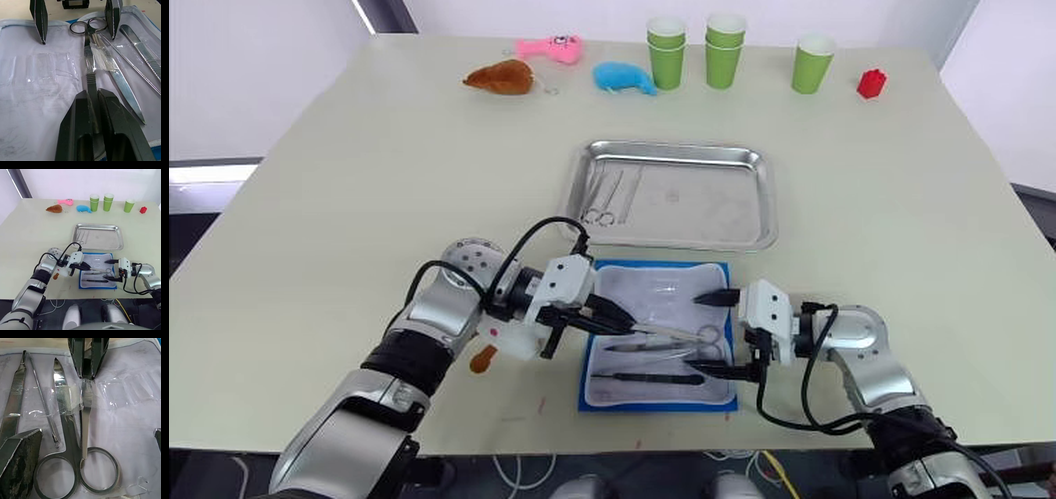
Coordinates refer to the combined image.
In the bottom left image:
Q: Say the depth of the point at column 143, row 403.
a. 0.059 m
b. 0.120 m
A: b
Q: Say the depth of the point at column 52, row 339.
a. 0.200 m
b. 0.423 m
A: a
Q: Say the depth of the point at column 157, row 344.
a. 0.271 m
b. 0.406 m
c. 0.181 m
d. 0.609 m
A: c
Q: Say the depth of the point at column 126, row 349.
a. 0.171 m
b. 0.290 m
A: a
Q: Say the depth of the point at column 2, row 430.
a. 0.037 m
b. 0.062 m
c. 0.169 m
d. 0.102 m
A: d
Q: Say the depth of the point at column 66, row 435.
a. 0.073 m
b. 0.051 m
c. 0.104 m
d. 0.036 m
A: c
